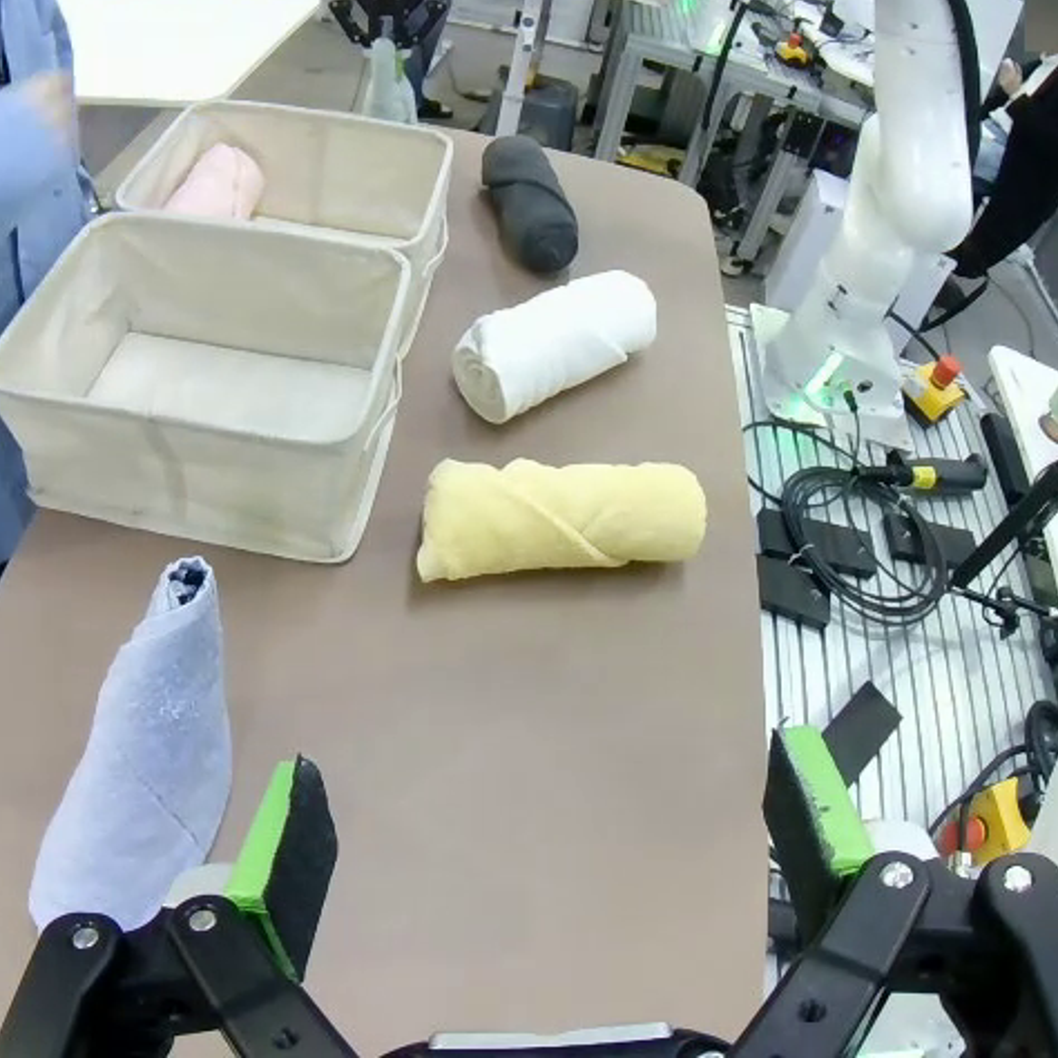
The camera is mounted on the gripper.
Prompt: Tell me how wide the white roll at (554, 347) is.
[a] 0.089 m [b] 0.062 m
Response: a

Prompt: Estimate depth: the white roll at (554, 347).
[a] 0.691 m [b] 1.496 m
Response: a

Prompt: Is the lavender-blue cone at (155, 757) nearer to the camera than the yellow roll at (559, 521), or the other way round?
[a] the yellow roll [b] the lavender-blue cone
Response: b

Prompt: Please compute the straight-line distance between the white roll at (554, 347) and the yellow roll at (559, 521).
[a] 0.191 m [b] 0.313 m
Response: a

